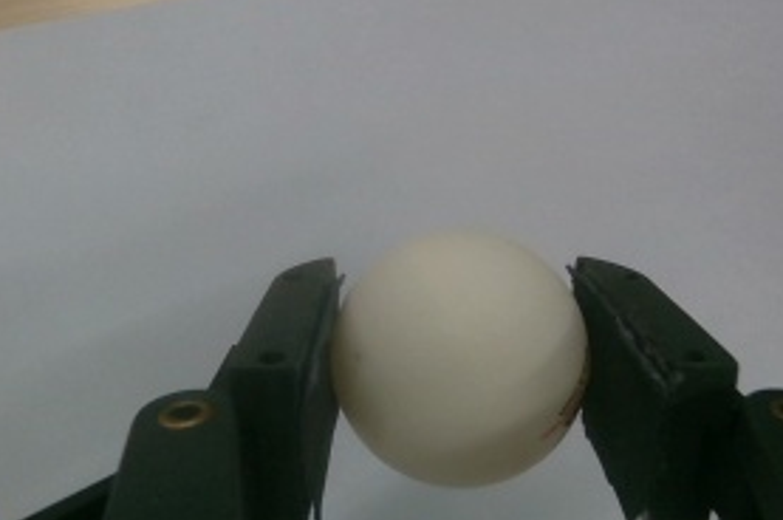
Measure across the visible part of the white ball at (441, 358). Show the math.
True size ≈ 3.6 cm
Edges: (334, 358), (583, 358)
Size in pixels = 583 − 334 = 249 px
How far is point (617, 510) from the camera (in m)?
0.169
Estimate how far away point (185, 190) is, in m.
0.213
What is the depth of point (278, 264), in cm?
20.1
